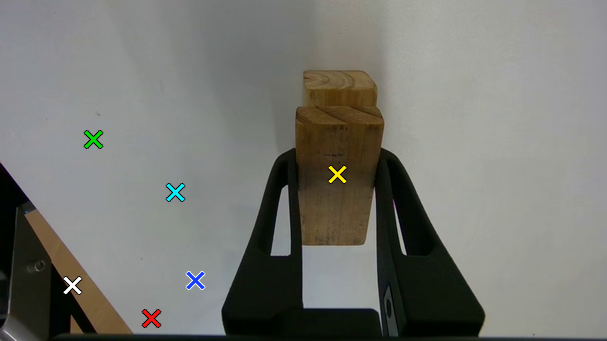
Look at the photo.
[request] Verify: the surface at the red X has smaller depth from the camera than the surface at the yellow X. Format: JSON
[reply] {"result": false}
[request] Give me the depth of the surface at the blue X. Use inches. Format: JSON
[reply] {"result_in": 8.2}
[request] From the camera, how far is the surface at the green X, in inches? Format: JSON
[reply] {"result_in": 6.0}
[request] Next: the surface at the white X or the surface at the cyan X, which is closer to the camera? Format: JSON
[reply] {"result": "surface at the cyan X"}
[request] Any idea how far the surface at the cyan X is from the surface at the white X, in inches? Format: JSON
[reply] {"result_in": 7.7}
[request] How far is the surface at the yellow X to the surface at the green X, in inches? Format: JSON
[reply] {"result_in": 4.9}
